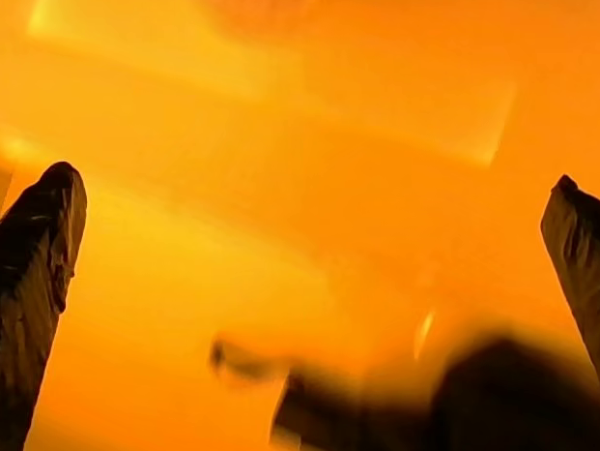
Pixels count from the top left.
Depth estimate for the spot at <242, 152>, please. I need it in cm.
28.8 centimetres

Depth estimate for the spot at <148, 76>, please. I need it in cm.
29.4 centimetres

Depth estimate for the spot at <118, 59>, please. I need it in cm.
29.7 centimetres

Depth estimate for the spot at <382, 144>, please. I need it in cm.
27.5 centimetres

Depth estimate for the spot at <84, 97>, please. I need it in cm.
30.0 centimetres

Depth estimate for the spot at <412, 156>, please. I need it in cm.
27.3 centimetres

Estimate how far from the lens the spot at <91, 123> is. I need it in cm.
29.9 centimetres

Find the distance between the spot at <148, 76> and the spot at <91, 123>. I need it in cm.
3.7 centimetres

